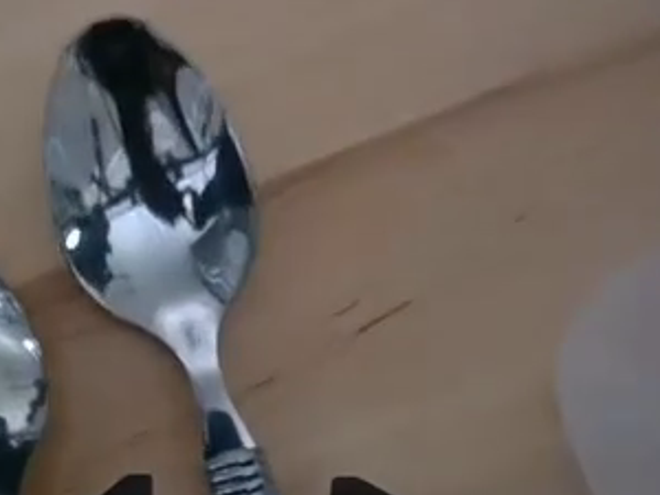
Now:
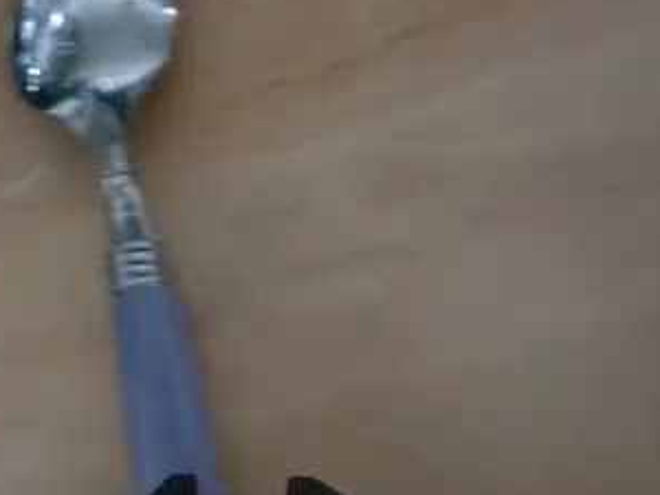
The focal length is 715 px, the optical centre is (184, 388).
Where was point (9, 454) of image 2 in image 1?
out of view
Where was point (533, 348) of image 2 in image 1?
out of view
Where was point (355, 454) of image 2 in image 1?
out of view
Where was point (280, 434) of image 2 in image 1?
out of view
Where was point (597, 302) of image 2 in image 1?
out of view
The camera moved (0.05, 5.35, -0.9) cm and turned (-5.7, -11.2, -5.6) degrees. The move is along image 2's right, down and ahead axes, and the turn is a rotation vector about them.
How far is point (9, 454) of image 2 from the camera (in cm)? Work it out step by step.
Same point in image 1: out of view, so can't triangulate
Depth by eye ≈ 14.3 cm
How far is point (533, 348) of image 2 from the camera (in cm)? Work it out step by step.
Same point in image 1: out of view, so can't triangulate
Depth by eye ≈ 12.7 cm
